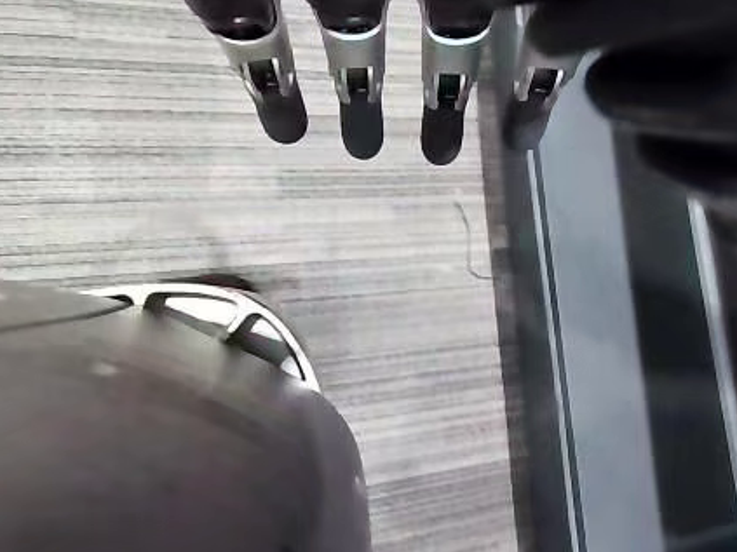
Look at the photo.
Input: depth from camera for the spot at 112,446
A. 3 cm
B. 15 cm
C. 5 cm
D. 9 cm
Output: B. 15 cm
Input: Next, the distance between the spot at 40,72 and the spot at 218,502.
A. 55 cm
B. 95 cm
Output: A. 55 cm
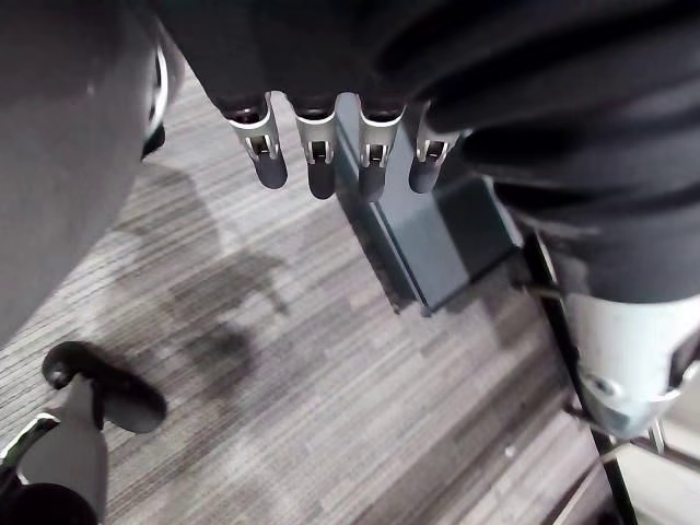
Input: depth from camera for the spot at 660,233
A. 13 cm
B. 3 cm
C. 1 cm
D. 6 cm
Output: D. 6 cm
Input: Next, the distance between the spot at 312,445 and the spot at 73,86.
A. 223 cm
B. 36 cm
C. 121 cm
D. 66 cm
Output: D. 66 cm
